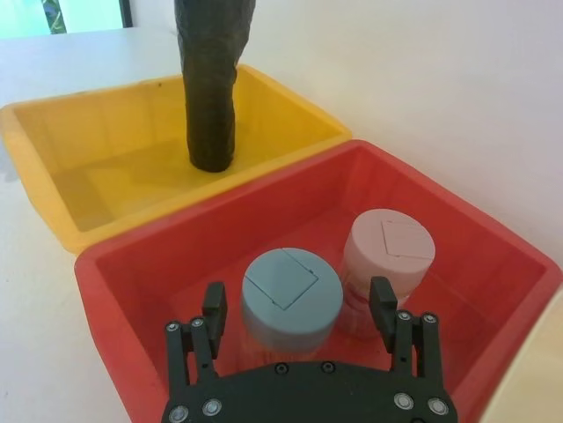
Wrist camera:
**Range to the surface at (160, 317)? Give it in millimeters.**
231mm

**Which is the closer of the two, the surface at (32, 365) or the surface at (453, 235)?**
the surface at (32, 365)

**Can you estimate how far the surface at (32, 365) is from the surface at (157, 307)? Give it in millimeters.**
75mm

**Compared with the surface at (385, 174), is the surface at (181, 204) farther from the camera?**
no

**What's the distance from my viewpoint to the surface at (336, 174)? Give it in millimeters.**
292mm

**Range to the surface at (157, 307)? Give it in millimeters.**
235mm

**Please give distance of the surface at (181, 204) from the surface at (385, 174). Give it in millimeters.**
162mm

